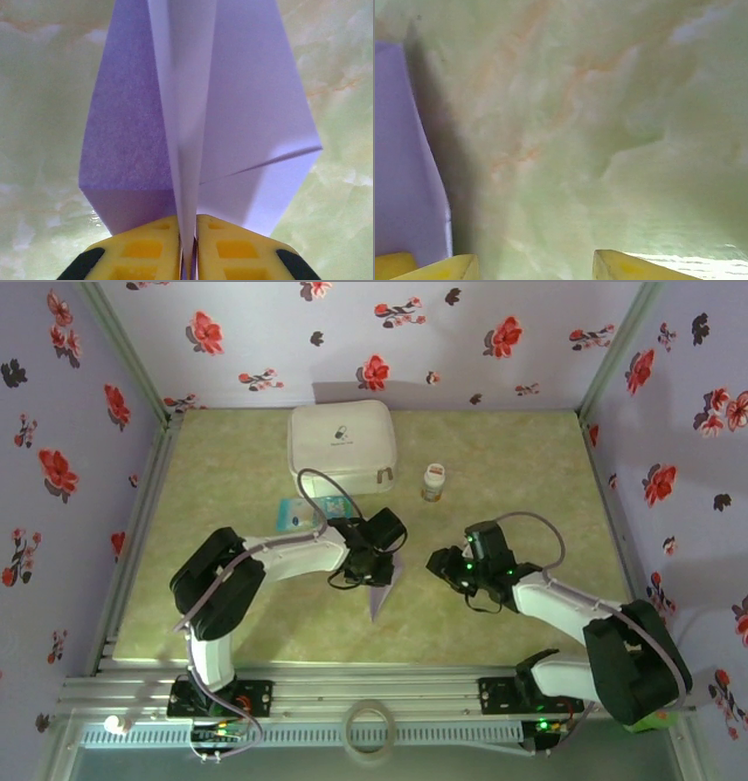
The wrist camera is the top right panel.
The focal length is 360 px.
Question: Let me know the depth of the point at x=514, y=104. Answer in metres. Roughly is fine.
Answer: 0.14 metres

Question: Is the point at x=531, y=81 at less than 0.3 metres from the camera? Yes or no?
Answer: yes

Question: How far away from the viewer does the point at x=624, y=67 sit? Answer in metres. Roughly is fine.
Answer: 0.11 metres

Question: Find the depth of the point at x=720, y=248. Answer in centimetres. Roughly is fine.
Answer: 11 centimetres

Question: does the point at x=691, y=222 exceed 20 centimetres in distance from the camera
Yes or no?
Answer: no

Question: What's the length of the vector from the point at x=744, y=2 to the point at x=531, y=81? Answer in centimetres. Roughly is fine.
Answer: 7 centimetres

